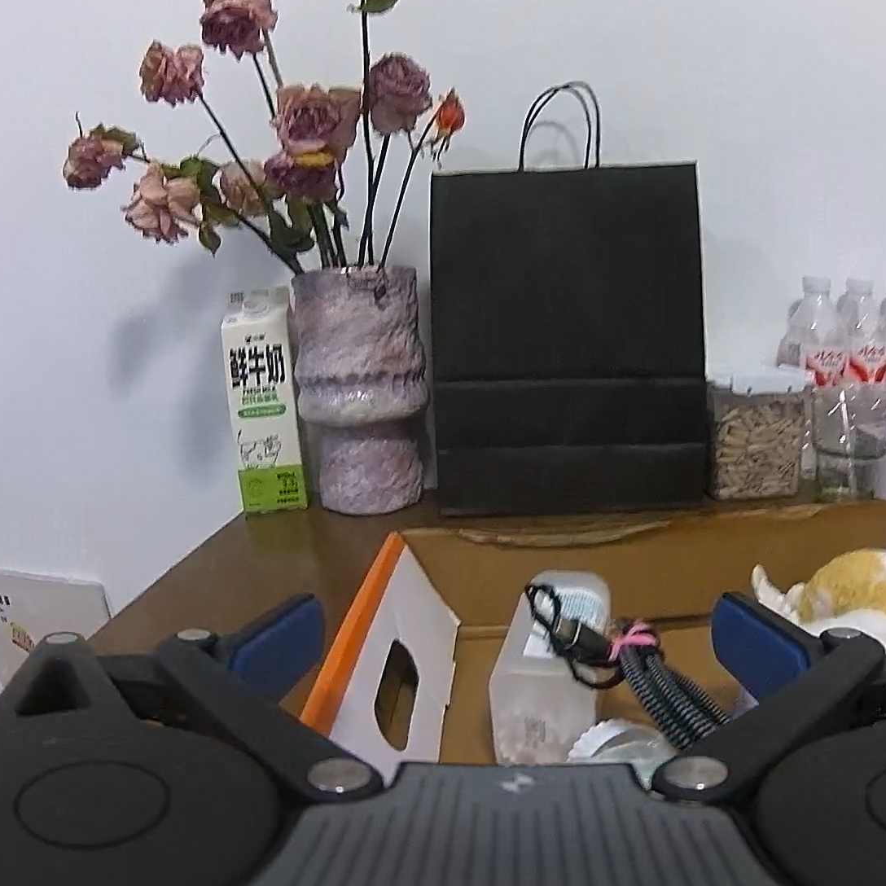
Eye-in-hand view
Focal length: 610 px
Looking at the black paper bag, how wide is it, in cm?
approximately 25.1 centimetres

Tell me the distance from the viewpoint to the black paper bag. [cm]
approximately 55.2 centimetres

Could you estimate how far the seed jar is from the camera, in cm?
approximately 56.4 centimetres

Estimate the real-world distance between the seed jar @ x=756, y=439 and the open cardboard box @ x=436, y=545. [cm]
approximately 36.0 centimetres

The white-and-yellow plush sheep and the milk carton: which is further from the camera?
the milk carton

